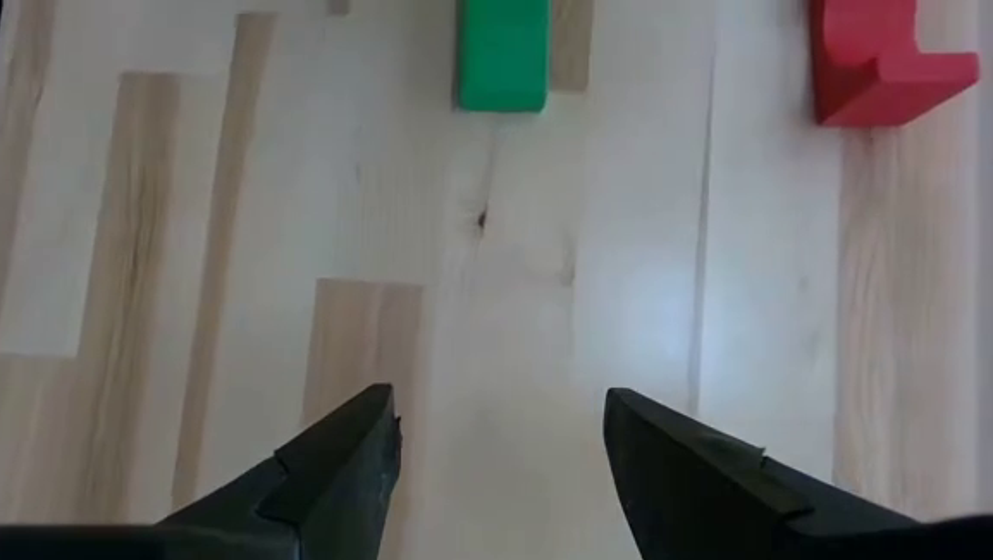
Horizontally, relative to the red arch block @ (881, 61), is the green block @ (503, 54) left or right in the picture?
a) left
b) right
Answer:
a
In this image, which way should the gripper move vertically to get closer to the green block @ (503, 54)? Select up or down.
a) up
b) down
Answer:
a
